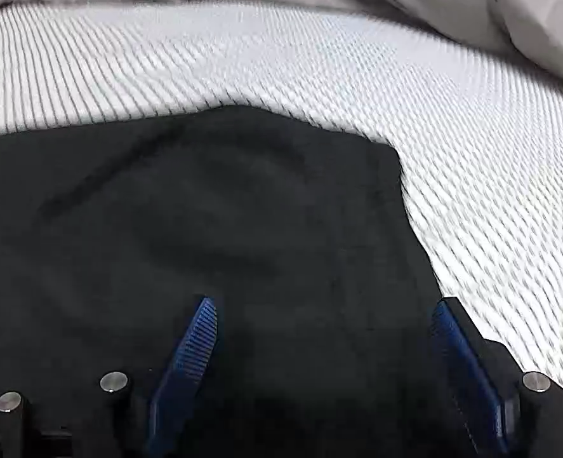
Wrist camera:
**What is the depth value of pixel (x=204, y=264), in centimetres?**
18.5

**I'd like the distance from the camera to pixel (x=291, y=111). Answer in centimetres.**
28.1

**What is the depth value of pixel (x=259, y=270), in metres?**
0.184

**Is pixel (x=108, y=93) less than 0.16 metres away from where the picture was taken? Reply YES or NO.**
NO

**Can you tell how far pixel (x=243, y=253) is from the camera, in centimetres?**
18.9

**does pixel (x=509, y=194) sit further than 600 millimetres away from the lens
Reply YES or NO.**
NO

